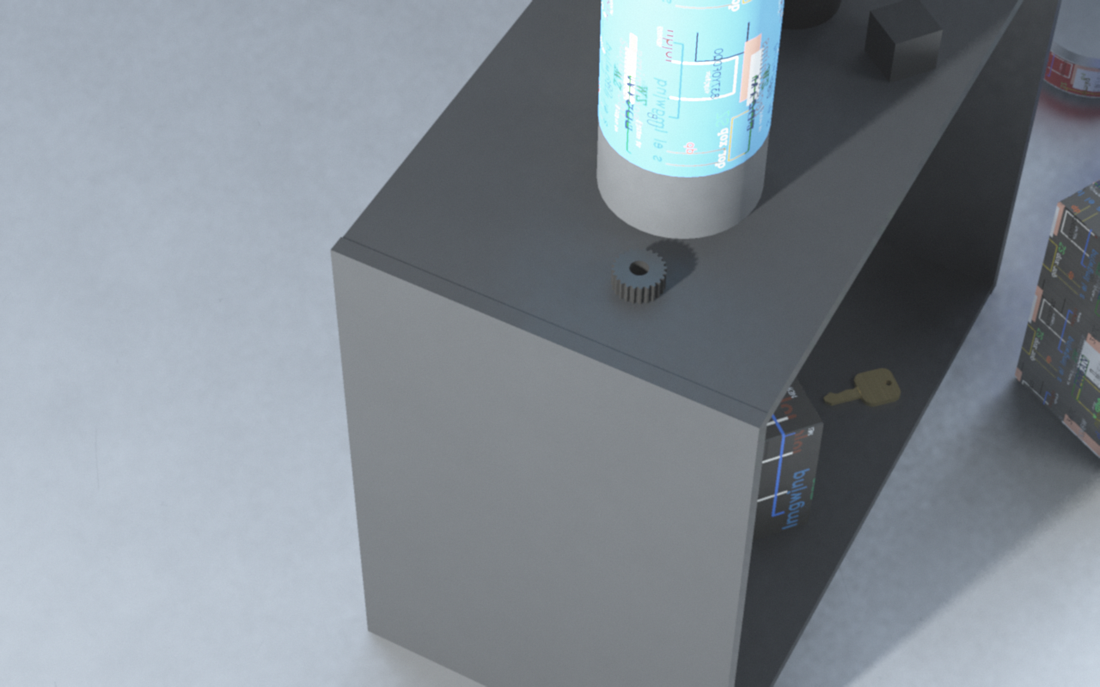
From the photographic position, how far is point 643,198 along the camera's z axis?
1042 mm

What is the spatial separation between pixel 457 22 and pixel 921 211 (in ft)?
1.185

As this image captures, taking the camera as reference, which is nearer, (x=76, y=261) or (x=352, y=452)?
(x=352, y=452)

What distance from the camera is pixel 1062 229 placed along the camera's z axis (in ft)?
4.247

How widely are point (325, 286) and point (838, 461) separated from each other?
332mm

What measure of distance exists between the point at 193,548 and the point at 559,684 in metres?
0.234

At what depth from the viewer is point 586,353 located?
3.320ft

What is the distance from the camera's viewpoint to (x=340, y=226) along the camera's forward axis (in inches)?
58.18

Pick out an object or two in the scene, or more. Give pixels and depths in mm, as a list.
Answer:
- key (869,389): 1382 mm

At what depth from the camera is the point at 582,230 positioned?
1.058 metres

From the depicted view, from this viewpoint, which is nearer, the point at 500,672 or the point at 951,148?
the point at 500,672

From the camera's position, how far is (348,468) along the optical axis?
53.46 inches

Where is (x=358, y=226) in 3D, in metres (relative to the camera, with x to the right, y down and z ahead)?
(-0.085, -0.052, 1.059)

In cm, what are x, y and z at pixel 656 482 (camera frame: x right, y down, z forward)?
(4.7, 6.2, 105.1)

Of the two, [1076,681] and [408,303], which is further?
[1076,681]

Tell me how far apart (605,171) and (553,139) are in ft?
0.161

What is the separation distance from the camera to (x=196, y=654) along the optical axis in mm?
1278

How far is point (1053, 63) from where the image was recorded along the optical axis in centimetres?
154.3
